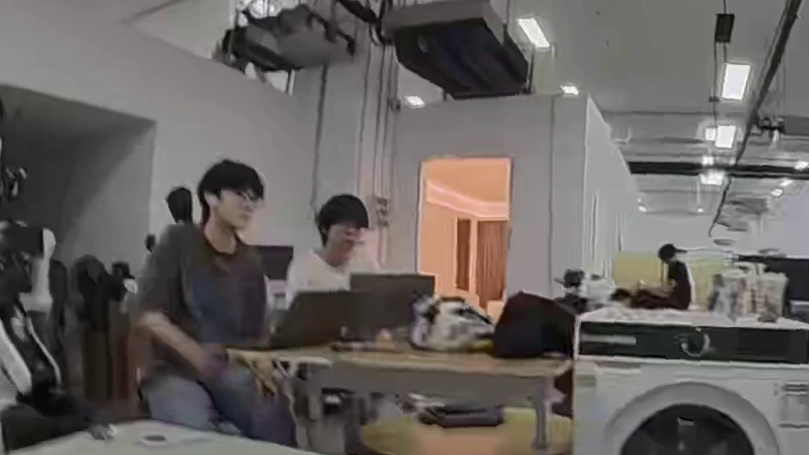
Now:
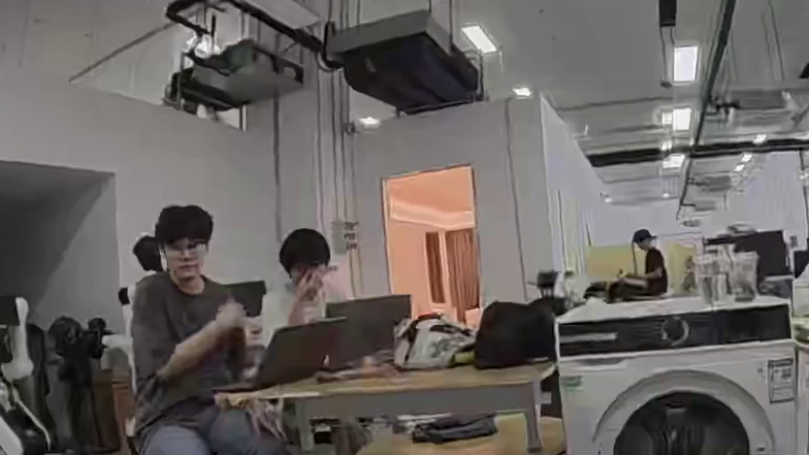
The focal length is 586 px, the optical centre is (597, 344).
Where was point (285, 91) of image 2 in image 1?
[335, 60]
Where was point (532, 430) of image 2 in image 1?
[540, 426]
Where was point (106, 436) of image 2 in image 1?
[116, 380]
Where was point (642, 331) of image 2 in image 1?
[662, 339]
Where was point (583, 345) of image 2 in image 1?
[602, 346]
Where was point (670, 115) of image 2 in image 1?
[714, 131]
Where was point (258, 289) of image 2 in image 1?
[286, 253]
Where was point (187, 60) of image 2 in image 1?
[241, 18]
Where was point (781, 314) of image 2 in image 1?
[803, 339]
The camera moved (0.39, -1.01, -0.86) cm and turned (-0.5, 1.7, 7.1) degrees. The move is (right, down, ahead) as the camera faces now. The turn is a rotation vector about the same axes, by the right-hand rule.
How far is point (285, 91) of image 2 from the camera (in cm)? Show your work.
In image 1: (335, 60)
Lens distortion: too large to triangulate
Depth ≈ 540.7 cm
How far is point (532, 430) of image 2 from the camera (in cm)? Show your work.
In image 1: (540, 426)
Lens distortion: small
With the camera's turn undone = (540, 426) rotated by (0.5, -1.7, -7.1) degrees = (533, 429)
Disparity in x = 533 - 532 = 1 px, too small to triangulate
Depth ≈ 160.6 cm
